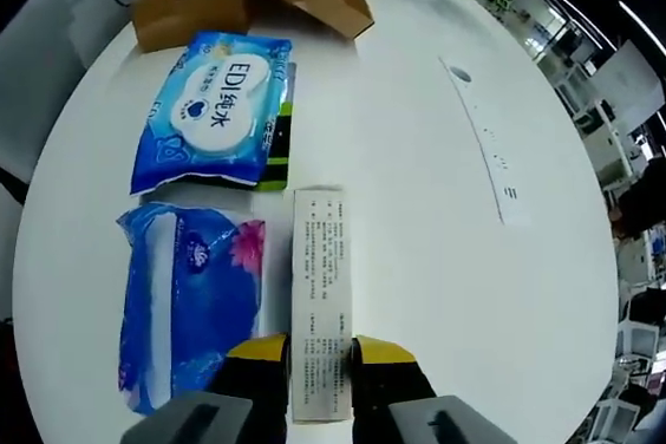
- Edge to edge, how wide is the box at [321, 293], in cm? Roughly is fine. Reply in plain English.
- Just about 3 cm.
